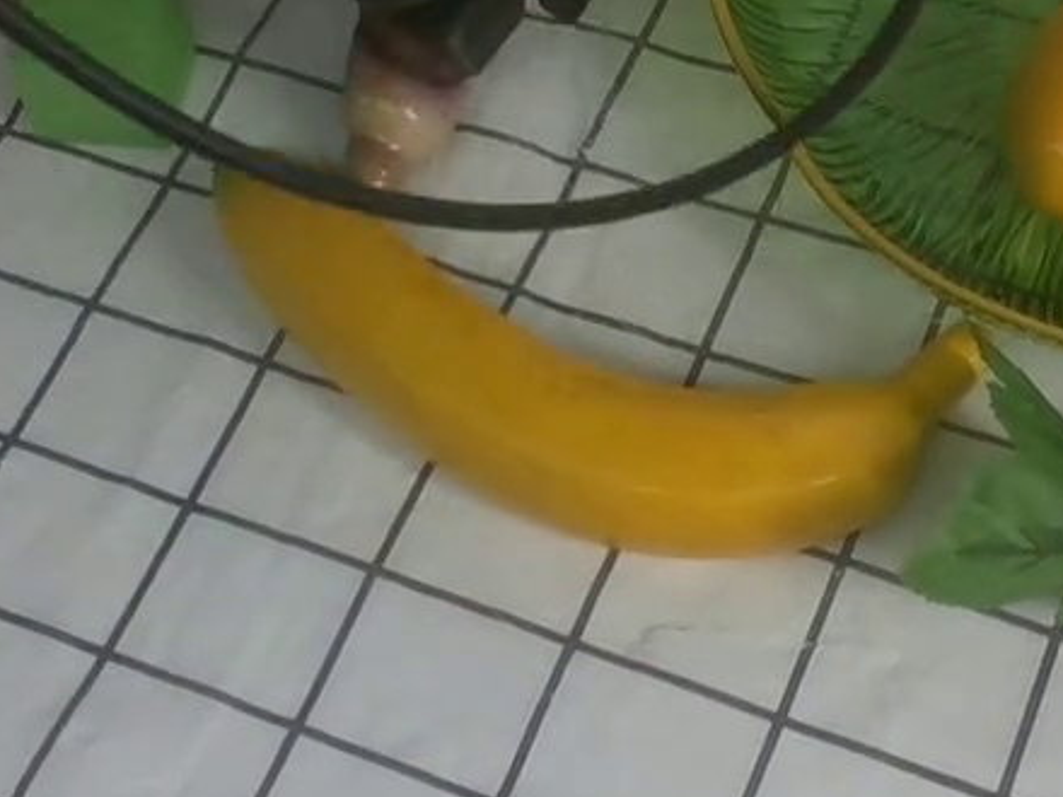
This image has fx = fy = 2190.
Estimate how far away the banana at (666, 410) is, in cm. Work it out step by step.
True span ≈ 14.6 cm
Opposite edges: (288, 331), (917, 463)
Span in the image = sqrt((917 - 288)^2 + (463 - 331)^2) = 643 px
Depth = focal length * true span / span in the image = 2190 * 14.6 / 643 = 49.7 cm
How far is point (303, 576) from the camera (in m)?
0.492
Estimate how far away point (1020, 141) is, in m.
0.488
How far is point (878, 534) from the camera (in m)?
0.484
